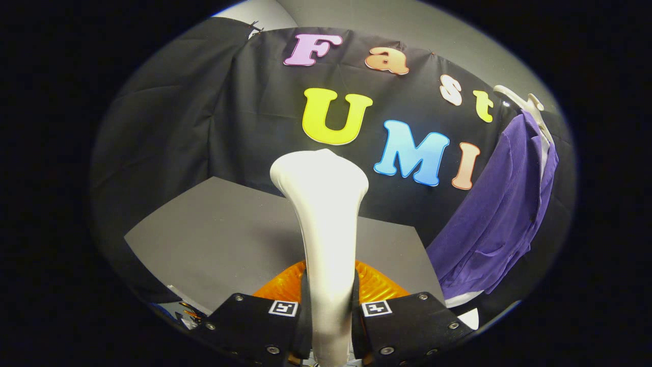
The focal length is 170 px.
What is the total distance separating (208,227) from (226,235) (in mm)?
45

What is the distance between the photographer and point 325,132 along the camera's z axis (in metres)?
0.72

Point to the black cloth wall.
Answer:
[193,127]

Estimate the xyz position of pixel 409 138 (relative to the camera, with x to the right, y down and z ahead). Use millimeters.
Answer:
(378, -283, 704)

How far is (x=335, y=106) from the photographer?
0.69 meters

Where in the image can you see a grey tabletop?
(224,234)

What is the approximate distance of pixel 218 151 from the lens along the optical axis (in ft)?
2.23

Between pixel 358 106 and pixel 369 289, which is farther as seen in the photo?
pixel 358 106

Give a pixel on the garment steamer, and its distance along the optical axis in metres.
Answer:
(326, 224), 0.115 metres

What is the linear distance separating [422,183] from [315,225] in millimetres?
821

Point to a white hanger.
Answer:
(524,104)

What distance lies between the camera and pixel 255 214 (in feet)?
1.01

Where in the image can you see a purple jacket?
(504, 204)

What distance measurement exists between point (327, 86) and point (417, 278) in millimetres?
861

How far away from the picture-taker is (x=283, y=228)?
293 millimetres

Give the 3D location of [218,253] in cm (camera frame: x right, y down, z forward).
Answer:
(-17.1, 11.0, 19.4)

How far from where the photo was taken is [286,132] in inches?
27.62

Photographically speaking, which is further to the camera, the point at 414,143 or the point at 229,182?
the point at 414,143

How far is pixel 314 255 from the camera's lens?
11.0 centimetres

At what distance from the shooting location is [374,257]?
0.847 ft

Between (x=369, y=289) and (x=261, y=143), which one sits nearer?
(x=369, y=289)

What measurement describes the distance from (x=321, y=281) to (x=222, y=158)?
2.773ft
